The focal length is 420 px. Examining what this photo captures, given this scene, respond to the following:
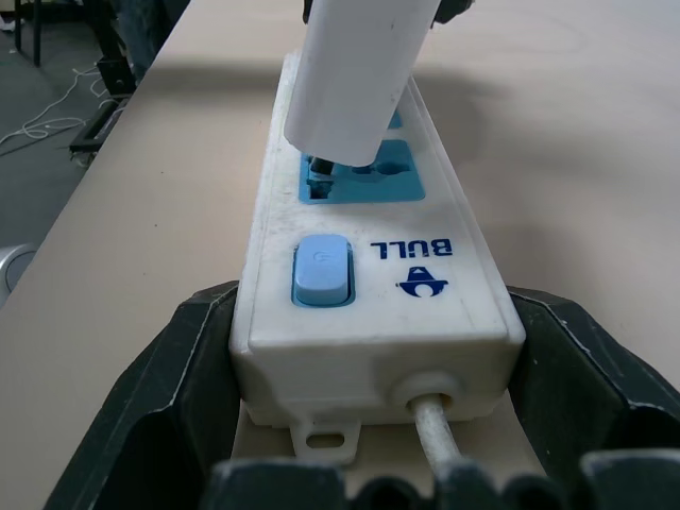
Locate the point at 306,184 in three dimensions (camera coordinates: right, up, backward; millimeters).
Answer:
(-8, 19, -115)

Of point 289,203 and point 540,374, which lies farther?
point 289,203

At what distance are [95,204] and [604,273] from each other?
197mm

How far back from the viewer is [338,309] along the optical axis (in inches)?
3.24

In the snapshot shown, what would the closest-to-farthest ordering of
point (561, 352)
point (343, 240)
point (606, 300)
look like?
point (561, 352), point (343, 240), point (606, 300)

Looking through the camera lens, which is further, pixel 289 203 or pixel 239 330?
pixel 289 203

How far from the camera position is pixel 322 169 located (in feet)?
0.376

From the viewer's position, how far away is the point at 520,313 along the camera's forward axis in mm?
83

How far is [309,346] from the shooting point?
77 millimetres

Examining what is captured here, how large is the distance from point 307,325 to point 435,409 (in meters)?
0.031

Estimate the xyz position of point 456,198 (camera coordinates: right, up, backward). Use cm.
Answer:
(3.2, 1.5, -11.0)

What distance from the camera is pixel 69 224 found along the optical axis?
16.5 centimetres

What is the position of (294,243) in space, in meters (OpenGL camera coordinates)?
(-0.009, 0.003, -0.097)

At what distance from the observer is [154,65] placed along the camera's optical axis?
29.6 cm

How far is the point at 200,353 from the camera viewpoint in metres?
0.067

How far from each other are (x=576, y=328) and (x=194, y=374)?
0.062 metres

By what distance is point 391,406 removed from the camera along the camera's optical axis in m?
0.090

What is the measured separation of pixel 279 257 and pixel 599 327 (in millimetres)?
62

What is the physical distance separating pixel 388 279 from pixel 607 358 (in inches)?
1.58

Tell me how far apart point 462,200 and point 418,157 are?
2.4cm

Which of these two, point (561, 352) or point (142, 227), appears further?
point (142, 227)

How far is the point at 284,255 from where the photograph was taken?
9.4 cm

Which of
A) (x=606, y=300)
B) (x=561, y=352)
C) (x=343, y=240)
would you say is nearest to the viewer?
(x=561, y=352)
